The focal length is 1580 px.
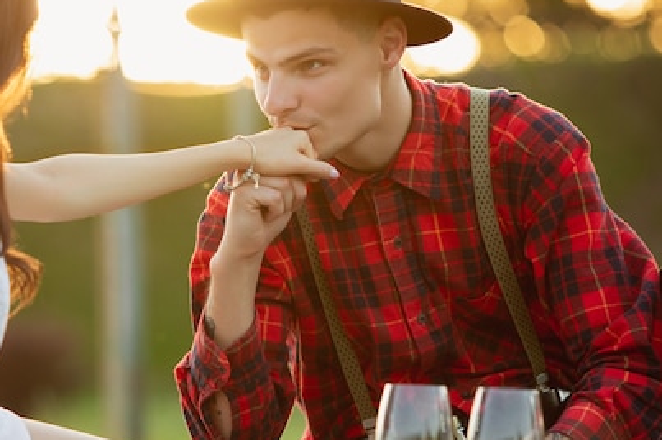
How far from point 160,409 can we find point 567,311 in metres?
15.4

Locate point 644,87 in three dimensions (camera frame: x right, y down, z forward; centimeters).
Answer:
(417, -176, 2115)

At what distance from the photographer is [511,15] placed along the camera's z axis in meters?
29.7

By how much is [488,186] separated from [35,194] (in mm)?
1456

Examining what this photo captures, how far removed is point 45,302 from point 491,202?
17.8 meters

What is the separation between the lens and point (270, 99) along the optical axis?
436 centimetres

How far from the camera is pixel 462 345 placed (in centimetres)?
452

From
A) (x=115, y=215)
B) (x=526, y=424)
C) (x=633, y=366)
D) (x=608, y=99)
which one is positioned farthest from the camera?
(x=608, y=99)

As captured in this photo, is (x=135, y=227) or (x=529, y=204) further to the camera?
(x=135, y=227)

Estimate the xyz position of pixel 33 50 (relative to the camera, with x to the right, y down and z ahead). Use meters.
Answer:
(-0.67, -0.38, 3.55)

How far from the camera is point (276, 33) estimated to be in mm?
4413

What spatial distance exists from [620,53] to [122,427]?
378 inches

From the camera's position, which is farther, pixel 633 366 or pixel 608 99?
pixel 608 99

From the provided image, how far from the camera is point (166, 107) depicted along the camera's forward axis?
851 inches

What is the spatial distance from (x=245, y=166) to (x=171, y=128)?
1773cm

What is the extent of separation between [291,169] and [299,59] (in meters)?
0.40

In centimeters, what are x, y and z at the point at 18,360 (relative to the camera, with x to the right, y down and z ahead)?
(-361, 162, 1815)

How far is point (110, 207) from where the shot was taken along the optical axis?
3699mm

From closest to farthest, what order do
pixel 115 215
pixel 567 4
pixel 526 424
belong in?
pixel 526 424
pixel 115 215
pixel 567 4

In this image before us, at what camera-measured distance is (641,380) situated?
417 centimetres

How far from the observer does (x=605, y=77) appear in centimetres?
2100

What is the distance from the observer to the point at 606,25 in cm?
2824

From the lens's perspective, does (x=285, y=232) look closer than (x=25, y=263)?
No
